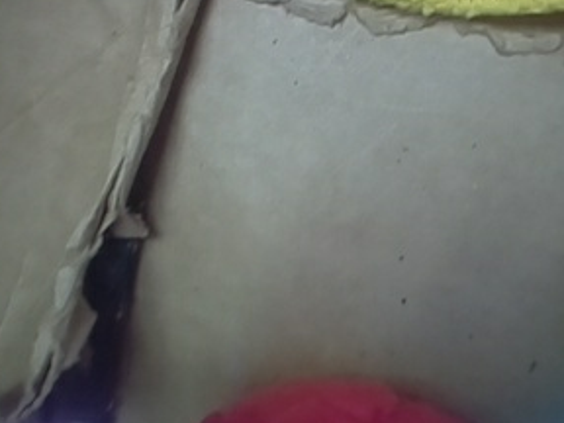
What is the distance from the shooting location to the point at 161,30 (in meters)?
0.117

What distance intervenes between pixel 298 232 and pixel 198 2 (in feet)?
0.145

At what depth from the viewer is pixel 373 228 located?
0.113 m

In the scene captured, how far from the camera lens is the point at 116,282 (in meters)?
0.123

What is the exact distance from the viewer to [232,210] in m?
0.119

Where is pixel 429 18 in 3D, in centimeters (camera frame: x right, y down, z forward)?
(2.4, -3.2, 10.6)

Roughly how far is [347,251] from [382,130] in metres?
0.022

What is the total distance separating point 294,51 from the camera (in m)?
0.113

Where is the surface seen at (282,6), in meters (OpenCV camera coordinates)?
(0.000, -0.035, 0.113)

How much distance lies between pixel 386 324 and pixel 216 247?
0.034 metres

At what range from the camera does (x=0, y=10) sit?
0.127 m

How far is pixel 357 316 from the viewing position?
11.5 cm

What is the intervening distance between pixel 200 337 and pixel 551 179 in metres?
0.069

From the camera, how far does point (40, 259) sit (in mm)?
127

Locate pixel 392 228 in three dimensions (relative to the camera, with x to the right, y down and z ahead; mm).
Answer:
(19, 3, 112)

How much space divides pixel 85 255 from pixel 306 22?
5.5 cm

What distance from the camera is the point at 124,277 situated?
0.405 ft
